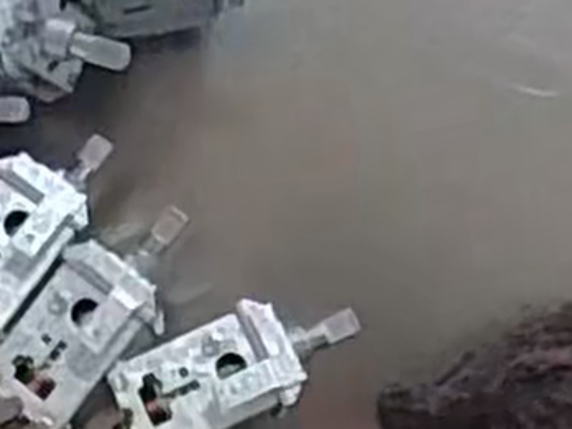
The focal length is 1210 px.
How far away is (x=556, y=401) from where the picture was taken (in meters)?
0.254

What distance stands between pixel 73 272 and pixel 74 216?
12mm

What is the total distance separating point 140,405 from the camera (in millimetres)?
254

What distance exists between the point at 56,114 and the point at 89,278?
0.279ft

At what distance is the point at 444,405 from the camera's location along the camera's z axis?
0.273 meters

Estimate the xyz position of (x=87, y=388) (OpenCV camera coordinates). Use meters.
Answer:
(-0.042, 0.037, 0.254)

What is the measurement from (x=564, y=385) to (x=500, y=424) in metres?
0.016

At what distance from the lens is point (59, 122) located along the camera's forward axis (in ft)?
1.077

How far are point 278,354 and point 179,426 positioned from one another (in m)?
0.026

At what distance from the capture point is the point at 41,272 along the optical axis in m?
0.258

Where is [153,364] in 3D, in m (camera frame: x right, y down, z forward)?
(-0.028, 0.032, 0.257)

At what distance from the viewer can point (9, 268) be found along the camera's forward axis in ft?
0.846

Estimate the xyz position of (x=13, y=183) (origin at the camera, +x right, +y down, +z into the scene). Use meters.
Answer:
(-0.059, -0.007, 0.261)

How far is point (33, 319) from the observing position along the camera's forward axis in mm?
256

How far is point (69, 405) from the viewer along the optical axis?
9.97 inches

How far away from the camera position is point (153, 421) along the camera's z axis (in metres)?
0.254
